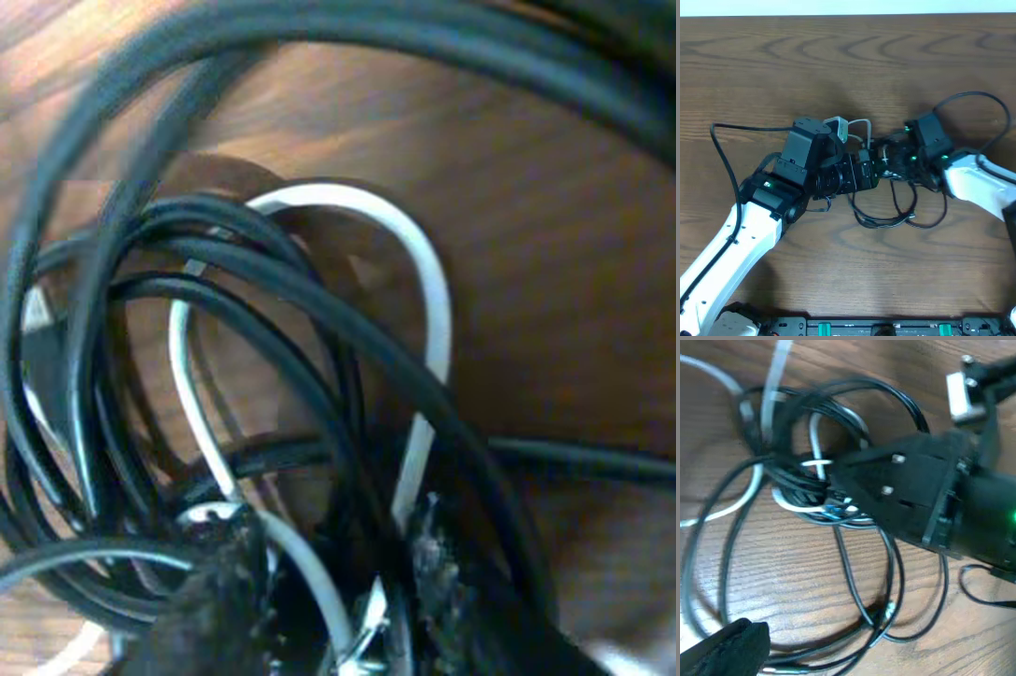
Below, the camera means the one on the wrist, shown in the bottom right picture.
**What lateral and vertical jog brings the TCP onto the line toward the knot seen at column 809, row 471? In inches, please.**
2.4 in left and 0.0 in up

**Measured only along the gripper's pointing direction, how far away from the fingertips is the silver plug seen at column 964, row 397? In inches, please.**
5.9 in

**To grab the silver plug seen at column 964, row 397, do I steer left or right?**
right

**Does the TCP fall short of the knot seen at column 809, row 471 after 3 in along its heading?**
yes

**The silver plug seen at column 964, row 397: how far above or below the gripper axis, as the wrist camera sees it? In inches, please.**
2.0 in up

